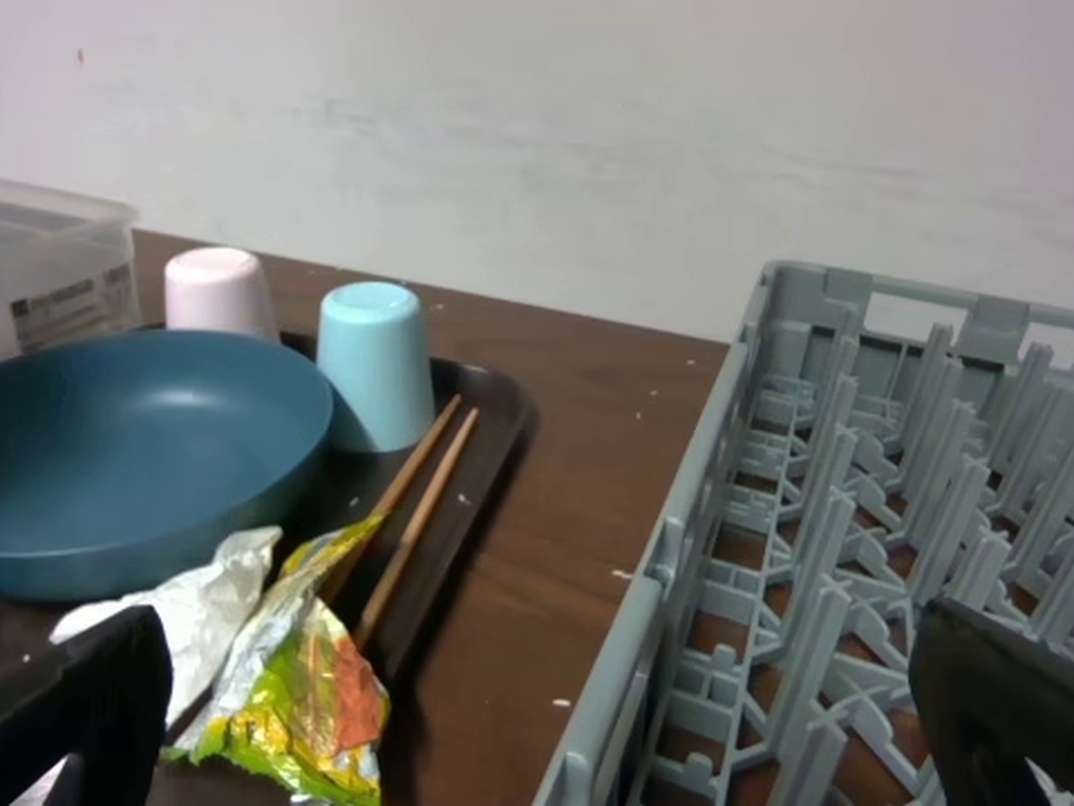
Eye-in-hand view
* **the white cup width, estimated:** 6.2 cm.
* **camera-to-thin wooden chopsticks distance:** 38.6 cm.
* **the big square grey plastic rack depth estimate:** 31.0 cm.
* **depth to the white cup:** 44.1 cm.
